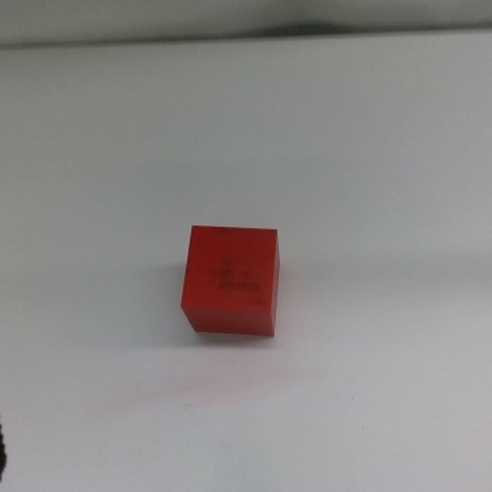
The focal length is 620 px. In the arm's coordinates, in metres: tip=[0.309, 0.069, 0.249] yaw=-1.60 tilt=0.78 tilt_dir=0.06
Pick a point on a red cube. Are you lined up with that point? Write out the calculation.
Red cube: pixel (230, 279)
Where the gripper would land if lowered vertically: (287, 487)
Gap right in the picture: about -0.029 m
Gap up in the picture: about 0.105 m
Picture right, in the arm's axes = (cos(yaw), sin(yaw)) = (cos(-1.60), sin(-1.60)) = (-0.029, -1.000)
Picture up, in the arm's axes = (-sin(yaw), cos(yaw)) = (1.000, -0.029)
Move = gap right * picture right + gap up * picture up = -0.029 * (-0.029, -1.000) + 0.105 * (1.000, -0.029) = (0.106, 0.026) m
Goal = tip + move = (0.309, 0.069) + (0.106, 0.026) = (0.415, 0.095) m
Length of the move = sqrt(0.106^2 + 0.026^2) = 0.109 m
Lined up (within 0.02 m)? 0.109 >= 0.02, so no
